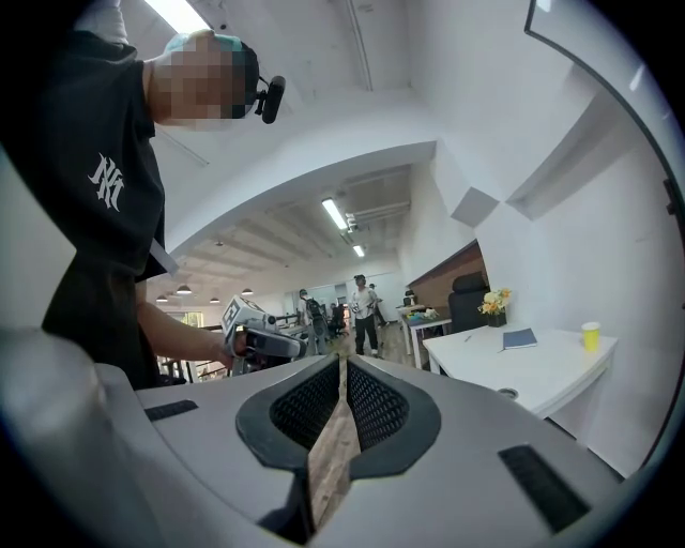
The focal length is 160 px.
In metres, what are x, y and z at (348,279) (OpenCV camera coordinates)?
(0.157, 0.089, 5.056)

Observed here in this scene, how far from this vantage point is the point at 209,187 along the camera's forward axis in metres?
1.535

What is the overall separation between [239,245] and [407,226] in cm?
423.2

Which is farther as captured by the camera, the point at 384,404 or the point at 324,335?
the point at 324,335

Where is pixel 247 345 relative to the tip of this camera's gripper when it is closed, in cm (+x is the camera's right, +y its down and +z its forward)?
(-15.2, 6.0, 12.8)

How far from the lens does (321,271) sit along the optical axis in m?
5.132

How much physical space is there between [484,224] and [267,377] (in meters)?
1.384

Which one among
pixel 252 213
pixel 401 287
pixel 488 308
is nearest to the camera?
pixel 488 308

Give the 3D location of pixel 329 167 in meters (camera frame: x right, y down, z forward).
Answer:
(-0.113, -0.868, 1.129)

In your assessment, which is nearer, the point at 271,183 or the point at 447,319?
the point at 271,183

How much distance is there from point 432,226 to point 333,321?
12.087 ft

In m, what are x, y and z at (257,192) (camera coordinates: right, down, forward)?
(-0.782, -0.774, 1.267)

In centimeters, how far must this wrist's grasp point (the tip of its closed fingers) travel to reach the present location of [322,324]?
344.6

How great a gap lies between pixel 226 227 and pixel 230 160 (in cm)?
87.3

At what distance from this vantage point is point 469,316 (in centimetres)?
122.5

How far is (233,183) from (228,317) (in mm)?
1827

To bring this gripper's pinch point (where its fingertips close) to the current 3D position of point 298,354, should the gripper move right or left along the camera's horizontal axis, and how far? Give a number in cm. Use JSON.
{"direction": "left", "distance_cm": 5.7}

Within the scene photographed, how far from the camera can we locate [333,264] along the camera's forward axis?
203.03 inches

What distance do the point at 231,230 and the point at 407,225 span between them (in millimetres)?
4070

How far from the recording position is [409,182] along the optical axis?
259.8 centimetres

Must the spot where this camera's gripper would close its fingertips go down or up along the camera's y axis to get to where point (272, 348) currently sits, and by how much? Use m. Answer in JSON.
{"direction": "down", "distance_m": 0.051}

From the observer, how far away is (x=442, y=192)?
111.7 centimetres

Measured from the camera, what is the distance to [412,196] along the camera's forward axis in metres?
2.644

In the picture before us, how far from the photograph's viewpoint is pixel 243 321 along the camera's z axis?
0.863 feet

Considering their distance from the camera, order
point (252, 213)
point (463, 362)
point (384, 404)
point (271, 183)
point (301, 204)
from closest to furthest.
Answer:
1. point (384, 404)
2. point (463, 362)
3. point (271, 183)
4. point (252, 213)
5. point (301, 204)

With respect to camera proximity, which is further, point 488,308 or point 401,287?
point 401,287

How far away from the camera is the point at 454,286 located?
1.416 metres
